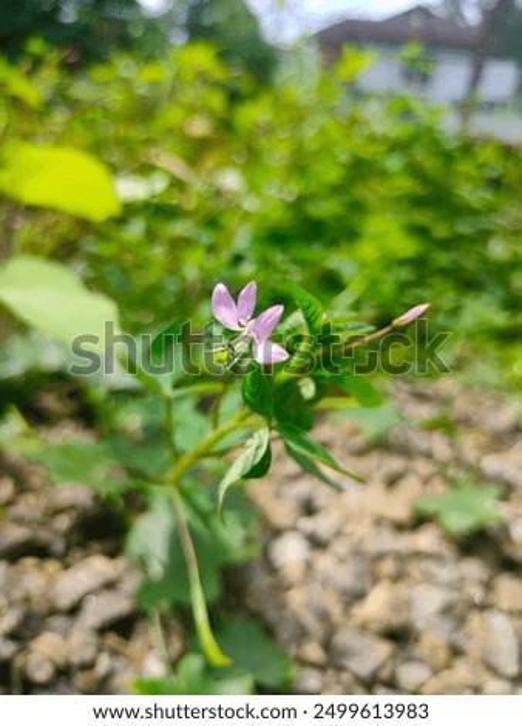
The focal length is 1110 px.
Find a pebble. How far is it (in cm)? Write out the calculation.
Location: (85, 580)
Edge pixels: (53, 600), (121, 558)
Apparent span = sqrt((121 - 53)^2 + (600 - 558)^2) = 80 px
Actual span: about 3.1 cm
Distance from the camera = focal length * actual span / apparent span = 1110 * 3.1 / 80 = 43.0 cm
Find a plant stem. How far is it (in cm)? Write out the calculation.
Location: (196, 589)
Edge pixels: (173, 488), (216, 666)
Apparent span = sqrt((216 - 173)^2 + (666 - 488)^2) = 183 px
Actual span: about 6.0 cm
Distance from the camera = focal length * actual span / apparent span = 1110 * 6.0 / 183 = 36.4 cm
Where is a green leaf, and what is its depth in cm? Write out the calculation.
Location: (206, 541)
Edge pixels: (138, 590), (250, 510)
Apparent span = sqrt((250 - 138)^2 + (590 - 510)^2) = 138 px
Actual span: about 5.3 cm
Distance from the camera = focal length * actual span / apparent span = 1110 * 5.3 / 138 = 42.6 cm
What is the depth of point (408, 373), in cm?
62.9
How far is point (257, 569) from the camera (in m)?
0.455
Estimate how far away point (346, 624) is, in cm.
43.9
